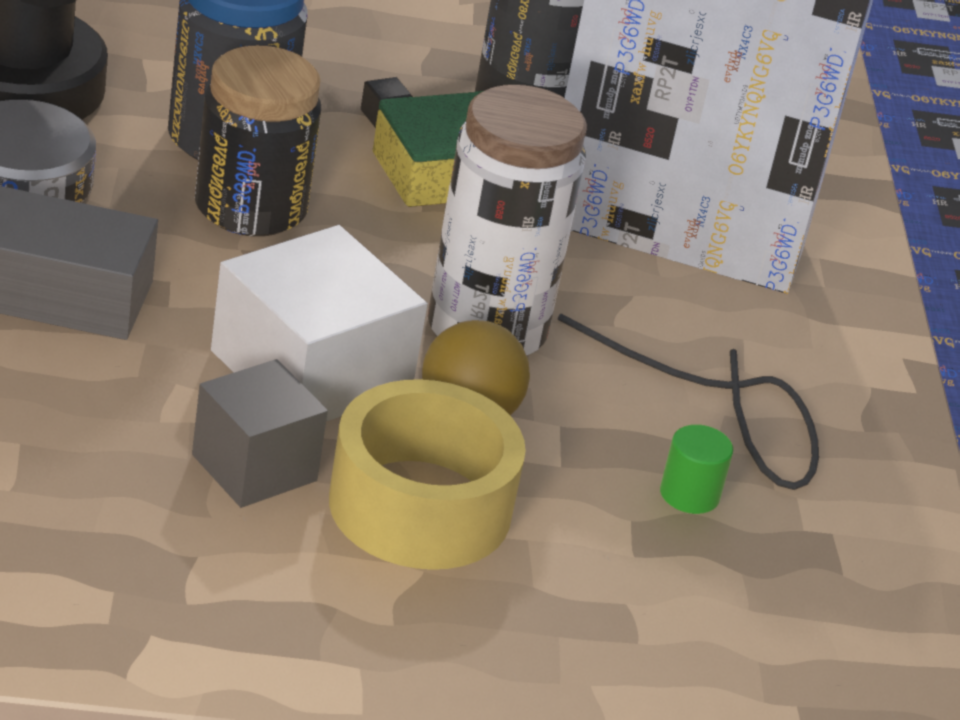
[request] Between point 89,44 and the box near 319,316, which is at greater depth? Format: JSON
[reply] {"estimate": "point 89,44"}
[request] Is the jar near 258,141 nearer than 0.6 m to the camera or not? Format: JSON
[reply] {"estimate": false}
[request] How far into the scene is the cube near 259,432, counting from the camera in meters? A rough figure will do. Format: JSON
[reply] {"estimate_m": 1.3}
[request] How far back from the lens is point 713,58 in meters? A rough figure will do. Format: JSON
[reply] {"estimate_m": 1.5}
[request] depth from camera for point 943,265
Give it in meters. A rough figure will do. Format: JSON
[reply] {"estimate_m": 2.9}
